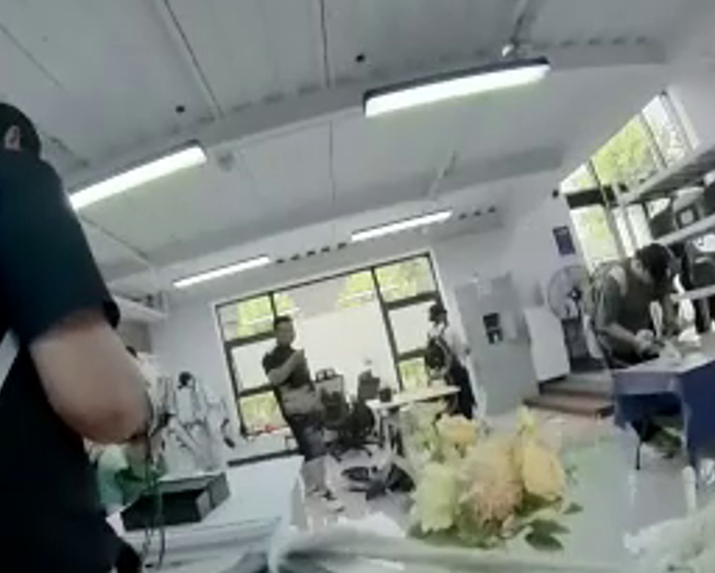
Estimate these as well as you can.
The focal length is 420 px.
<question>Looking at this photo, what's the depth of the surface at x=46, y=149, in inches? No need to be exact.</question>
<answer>91 in.</answer>
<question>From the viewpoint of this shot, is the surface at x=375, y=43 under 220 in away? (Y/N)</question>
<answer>Y.</answer>
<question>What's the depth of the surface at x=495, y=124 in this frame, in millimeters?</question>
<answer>3974 mm.</answer>
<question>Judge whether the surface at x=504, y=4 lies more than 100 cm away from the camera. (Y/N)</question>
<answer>Y.</answer>
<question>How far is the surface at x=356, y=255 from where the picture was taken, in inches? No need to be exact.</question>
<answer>216 in.</answer>
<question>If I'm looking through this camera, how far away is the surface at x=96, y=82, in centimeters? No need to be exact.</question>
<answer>201 cm.</answer>
